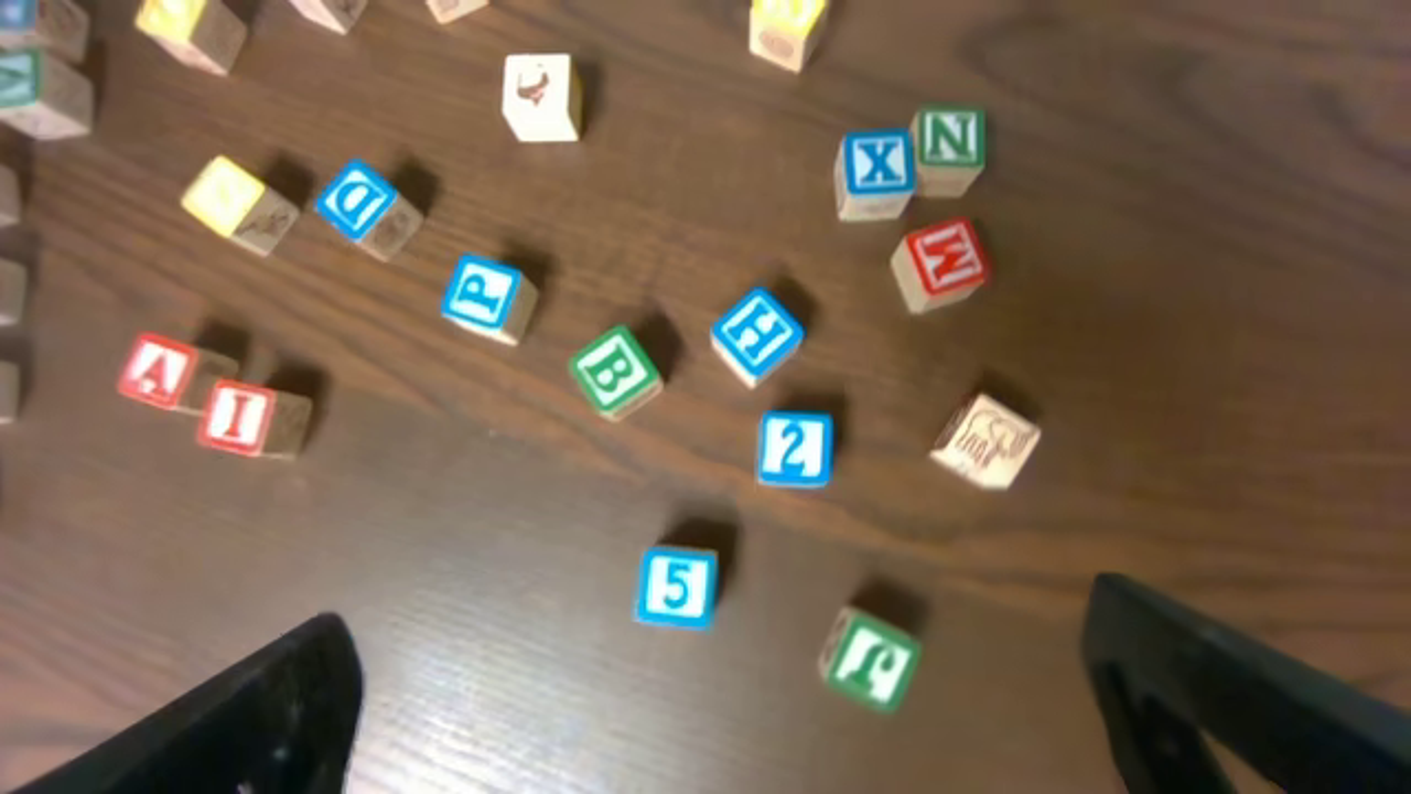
If the image were mirrored left-to-right, which side would the green block at pixel (869,658) be on relative to the yellow block at pixel (223,195), right or left?

Left.

From the camera's view, which side of the red-edged block at pixel (938,261) should I push, right or left, to slide it away from the yellow block at pixel (223,195)?

Left.

